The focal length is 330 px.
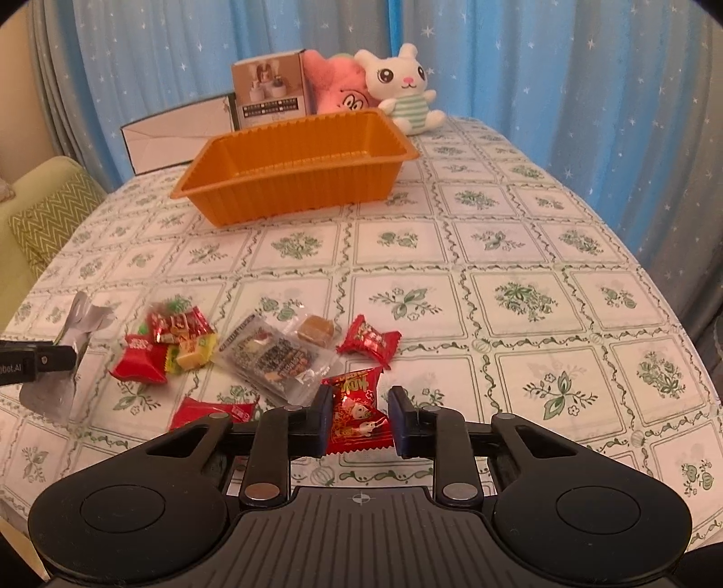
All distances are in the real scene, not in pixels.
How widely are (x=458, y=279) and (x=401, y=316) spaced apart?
0.07 m

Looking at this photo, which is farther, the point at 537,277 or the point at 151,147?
the point at 151,147

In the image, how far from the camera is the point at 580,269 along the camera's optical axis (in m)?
0.28

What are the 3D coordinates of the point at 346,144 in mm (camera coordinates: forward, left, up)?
(476, 22, 259)

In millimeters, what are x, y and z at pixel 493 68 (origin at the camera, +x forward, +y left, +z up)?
(622, -327, 598)

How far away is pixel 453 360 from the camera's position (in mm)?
219

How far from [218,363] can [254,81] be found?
55.2 centimetres

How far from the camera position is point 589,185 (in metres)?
0.71

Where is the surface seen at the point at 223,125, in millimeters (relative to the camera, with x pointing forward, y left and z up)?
(540, 264, 359)

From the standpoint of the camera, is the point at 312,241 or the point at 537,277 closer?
the point at 537,277

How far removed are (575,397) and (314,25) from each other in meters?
0.94

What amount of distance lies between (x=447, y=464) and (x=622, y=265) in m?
0.34

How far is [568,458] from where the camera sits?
0.06 metres

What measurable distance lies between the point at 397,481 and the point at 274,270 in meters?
0.21

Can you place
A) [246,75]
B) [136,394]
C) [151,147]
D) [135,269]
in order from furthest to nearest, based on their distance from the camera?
[151,147] → [246,75] → [135,269] → [136,394]

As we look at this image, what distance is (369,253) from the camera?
0.31 meters

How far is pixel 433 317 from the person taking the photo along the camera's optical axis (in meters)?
0.25

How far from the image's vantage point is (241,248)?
33.5 cm

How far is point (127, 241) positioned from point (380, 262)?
358mm

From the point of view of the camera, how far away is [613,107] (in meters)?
0.54

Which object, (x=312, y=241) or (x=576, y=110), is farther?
(x=576, y=110)

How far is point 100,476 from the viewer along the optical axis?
0.05m

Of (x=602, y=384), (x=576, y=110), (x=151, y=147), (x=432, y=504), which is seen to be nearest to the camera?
(x=432, y=504)
